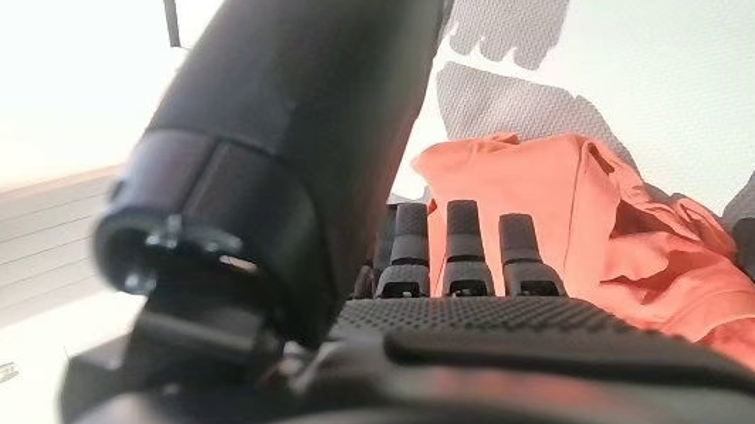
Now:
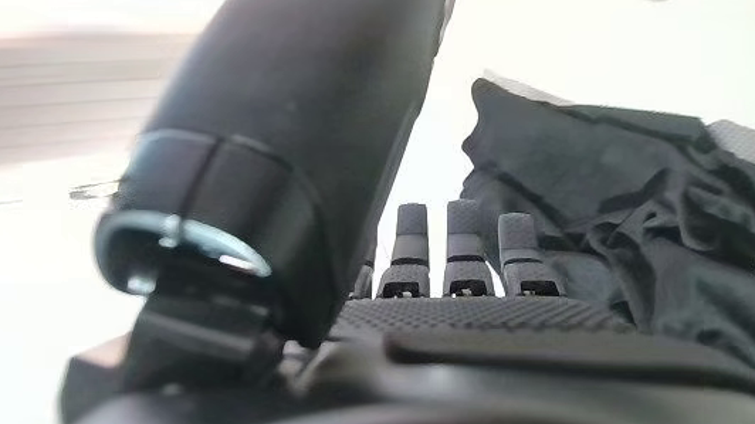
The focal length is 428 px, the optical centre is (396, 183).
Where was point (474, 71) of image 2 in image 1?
hidden
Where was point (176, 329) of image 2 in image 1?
on the gripper
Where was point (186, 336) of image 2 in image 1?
on the gripper
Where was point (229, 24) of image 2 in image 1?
on the gripper
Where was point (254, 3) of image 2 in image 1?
on the gripper
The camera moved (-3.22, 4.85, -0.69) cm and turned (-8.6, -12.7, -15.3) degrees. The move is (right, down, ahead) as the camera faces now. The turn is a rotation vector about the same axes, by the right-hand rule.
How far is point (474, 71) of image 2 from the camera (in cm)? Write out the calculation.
In image 1: hidden, so can't triangulate
Depth ≈ 59.3 cm
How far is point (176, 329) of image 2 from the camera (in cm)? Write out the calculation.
In image 1: it moves with the camera, so can't triangulate
Depth ≈ 4.5 cm
